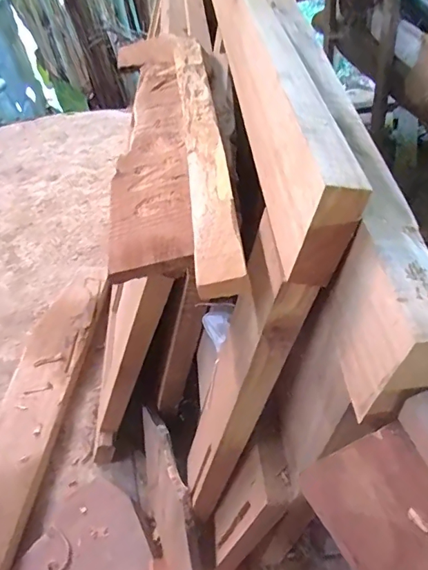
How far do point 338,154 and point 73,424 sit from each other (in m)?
0.971

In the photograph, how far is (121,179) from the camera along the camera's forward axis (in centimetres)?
53.6

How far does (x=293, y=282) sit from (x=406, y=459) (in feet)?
0.469

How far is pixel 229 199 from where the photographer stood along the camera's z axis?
435 mm

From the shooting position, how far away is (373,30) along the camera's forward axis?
1451 millimetres

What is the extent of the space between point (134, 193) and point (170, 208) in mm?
58

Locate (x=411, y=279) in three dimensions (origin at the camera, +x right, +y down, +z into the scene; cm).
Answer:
(11.9, -0.3, 27.4)

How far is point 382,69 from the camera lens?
1532 mm

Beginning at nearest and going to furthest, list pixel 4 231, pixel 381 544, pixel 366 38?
1. pixel 381 544
2. pixel 366 38
3. pixel 4 231

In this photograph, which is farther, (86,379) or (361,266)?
(86,379)

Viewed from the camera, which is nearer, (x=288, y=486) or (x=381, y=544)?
(x=381, y=544)

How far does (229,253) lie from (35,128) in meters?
2.344

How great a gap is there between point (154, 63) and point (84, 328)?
738 mm

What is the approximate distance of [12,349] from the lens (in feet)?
4.138

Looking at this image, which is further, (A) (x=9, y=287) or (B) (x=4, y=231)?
(B) (x=4, y=231)

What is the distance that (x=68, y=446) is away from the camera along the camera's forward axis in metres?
1.058

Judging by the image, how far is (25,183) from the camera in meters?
1.940

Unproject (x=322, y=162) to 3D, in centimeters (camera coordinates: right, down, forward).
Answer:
(7.4, -8.3, 30.9)

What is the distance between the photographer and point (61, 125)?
2427mm

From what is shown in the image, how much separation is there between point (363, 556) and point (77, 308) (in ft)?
3.714

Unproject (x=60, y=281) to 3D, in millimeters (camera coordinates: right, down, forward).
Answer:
(-492, -12, 1453)

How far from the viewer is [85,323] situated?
124.9cm

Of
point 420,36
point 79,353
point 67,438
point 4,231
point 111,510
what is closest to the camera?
point 111,510
